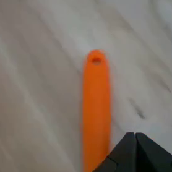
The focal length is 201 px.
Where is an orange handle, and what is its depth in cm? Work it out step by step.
Position in the image: (96, 106)
Edge pixels: (82, 113), (111, 113)
Apparent size = 111 - 82 = 29 px
Real size: about 1.7 cm
Depth = focal length * real size / apparent size = 201 * 1.7 / 29 = 11.8 cm
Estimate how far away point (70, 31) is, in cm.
14.5
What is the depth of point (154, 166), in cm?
6.7
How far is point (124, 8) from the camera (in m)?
0.160
